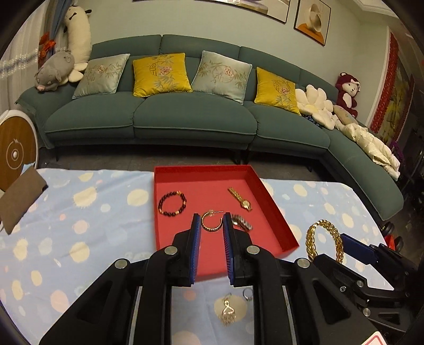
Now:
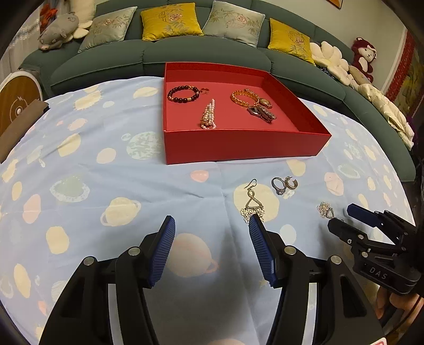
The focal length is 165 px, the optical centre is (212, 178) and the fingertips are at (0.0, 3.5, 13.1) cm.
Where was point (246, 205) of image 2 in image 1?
[223, 311]
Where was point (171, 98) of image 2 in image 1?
[161, 211]
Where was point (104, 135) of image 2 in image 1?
[109, 250]
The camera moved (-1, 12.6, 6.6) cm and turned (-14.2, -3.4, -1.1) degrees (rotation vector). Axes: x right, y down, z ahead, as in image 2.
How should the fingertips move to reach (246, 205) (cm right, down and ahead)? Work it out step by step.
In image 1: (223, 311)
Lens distortion: too large to triangulate
Depth ≈ 17.1 cm
Right of the camera = (x - centre x) * depth / focal length = (246 - 212) * 17.1 / 165 = 3.5 cm
Down from the camera = (y - centre y) * depth / focal length = (205 - 178) * 17.1 / 165 = 2.8 cm
Offset = (right, down, depth) - fingertips = (3.5, 2.8, 17.1) - (0.0, 3.5, 13.1) = (3.5, -0.7, 4.0) cm
Between the fingers? no
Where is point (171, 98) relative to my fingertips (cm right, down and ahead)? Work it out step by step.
In image 1: (161, 211)
Lens distortion: too large to triangulate
Depth ≈ 25.8 cm
Right of the camera ≈ -7.3 cm
Down from the camera ≈ -14.0 cm
Offset = (right, down, depth) - fingertips = (-7.3, -14.0, 25.8) - (0.0, 3.5, 13.1) = (-7.3, -17.5, 12.7) cm
Between the fingers? no
